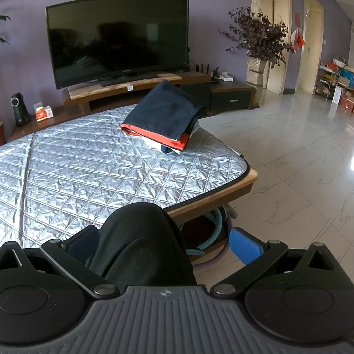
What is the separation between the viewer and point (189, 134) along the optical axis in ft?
1.776

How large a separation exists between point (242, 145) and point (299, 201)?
23.75 inches

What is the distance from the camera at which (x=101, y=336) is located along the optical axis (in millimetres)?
36

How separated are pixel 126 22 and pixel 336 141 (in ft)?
7.579

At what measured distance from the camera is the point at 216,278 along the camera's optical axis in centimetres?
70.0

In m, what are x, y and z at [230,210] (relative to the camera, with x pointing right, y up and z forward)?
(0.207, -0.127, 0.765)

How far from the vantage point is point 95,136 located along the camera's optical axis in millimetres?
694

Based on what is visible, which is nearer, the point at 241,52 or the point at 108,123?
the point at 108,123

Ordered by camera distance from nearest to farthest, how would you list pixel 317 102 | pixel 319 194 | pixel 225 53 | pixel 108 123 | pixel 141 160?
pixel 141 160
pixel 108 123
pixel 319 194
pixel 225 53
pixel 317 102

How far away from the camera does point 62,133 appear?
726mm

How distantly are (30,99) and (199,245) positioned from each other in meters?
1.651

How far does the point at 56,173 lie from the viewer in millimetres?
529

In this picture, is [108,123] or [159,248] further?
[108,123]

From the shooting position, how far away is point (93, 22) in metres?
0.994

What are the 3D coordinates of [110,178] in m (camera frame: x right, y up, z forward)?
(-0.176, -0.003, 0.516)

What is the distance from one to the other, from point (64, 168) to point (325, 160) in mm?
1839

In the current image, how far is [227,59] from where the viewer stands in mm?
1955
